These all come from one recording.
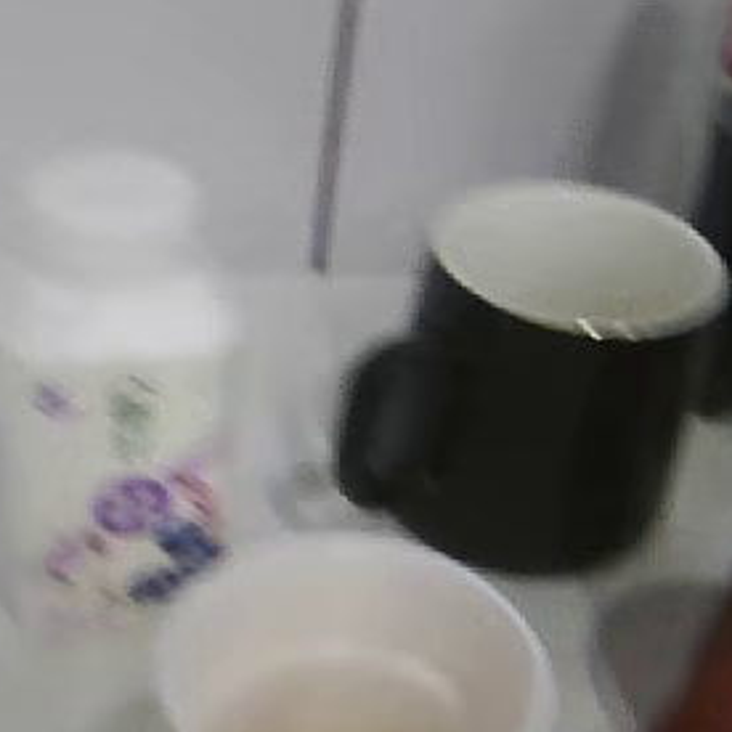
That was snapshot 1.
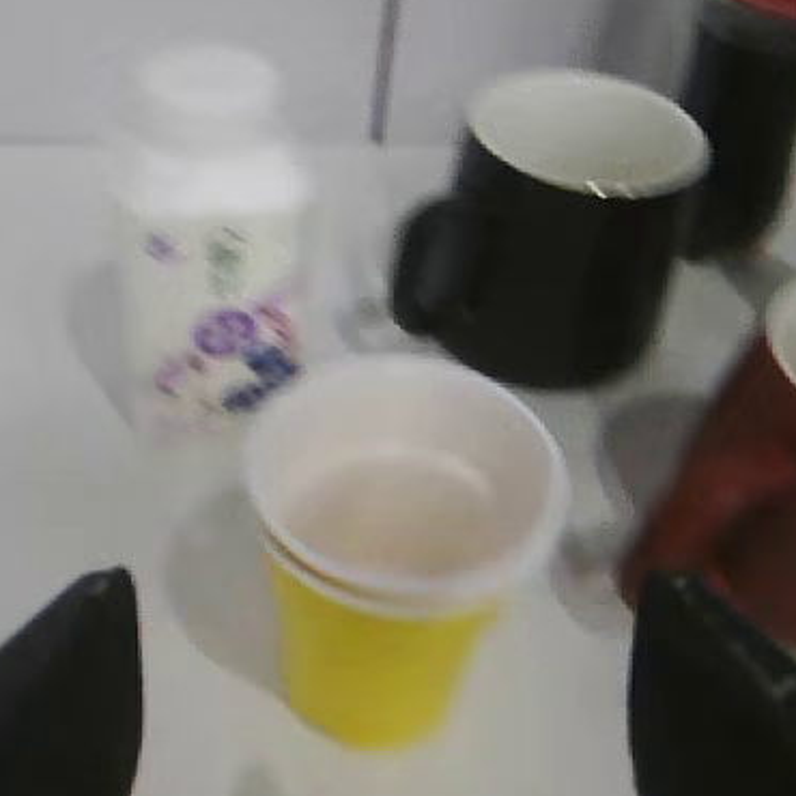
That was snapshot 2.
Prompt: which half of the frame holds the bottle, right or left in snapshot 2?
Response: left

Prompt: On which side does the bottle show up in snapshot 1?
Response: left

